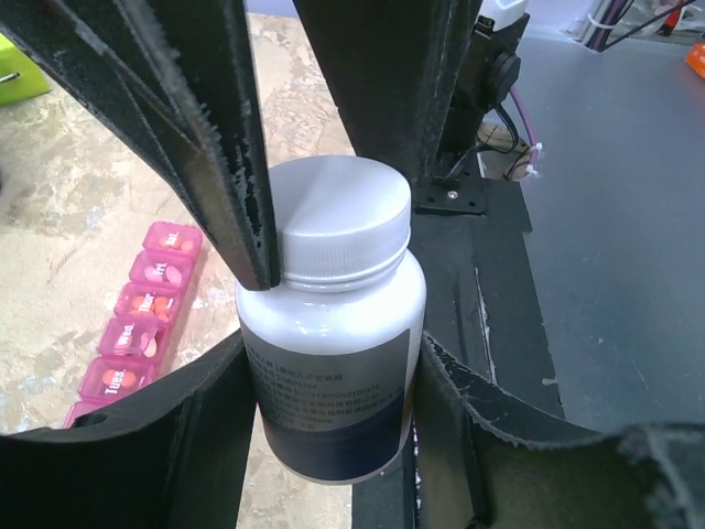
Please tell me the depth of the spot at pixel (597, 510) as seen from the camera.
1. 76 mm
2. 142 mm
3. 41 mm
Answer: 3
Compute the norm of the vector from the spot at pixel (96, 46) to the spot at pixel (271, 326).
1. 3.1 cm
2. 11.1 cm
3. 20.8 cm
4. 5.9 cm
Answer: 4
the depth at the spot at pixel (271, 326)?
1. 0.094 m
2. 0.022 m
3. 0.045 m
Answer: 1
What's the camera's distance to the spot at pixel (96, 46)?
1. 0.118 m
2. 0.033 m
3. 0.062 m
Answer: 3
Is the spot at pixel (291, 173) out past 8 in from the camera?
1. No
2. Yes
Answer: 1
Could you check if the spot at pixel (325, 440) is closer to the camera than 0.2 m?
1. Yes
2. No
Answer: 1
